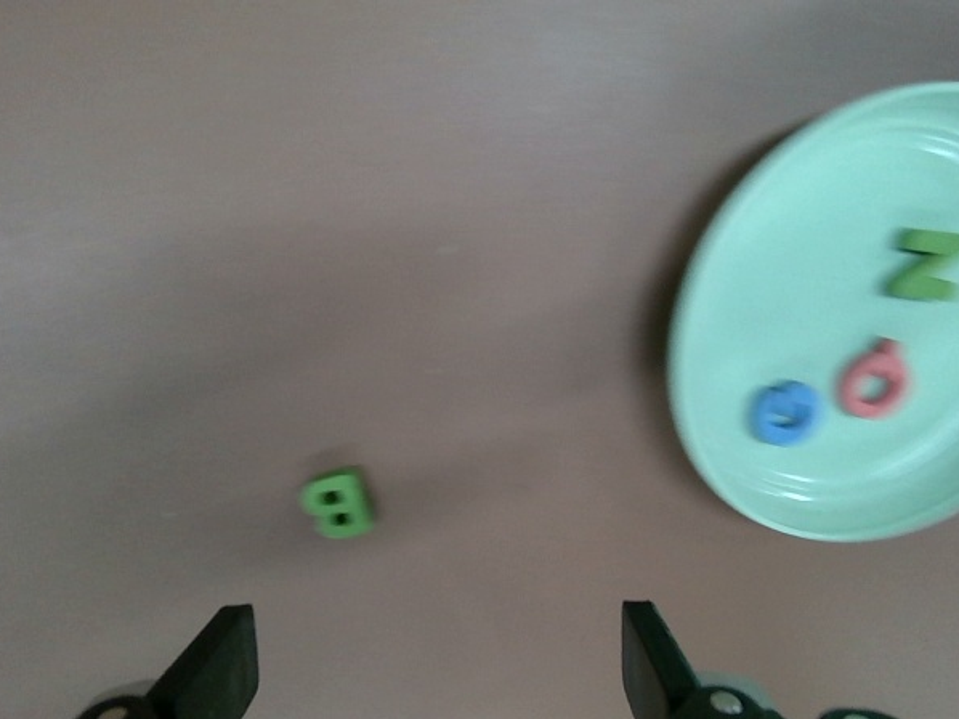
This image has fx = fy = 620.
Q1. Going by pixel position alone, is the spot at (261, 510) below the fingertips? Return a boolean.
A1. False

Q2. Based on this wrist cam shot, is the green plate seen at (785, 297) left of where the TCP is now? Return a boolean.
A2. False

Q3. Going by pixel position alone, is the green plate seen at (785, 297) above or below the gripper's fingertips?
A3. Above

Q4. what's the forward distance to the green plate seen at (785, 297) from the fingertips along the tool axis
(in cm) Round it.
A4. 12

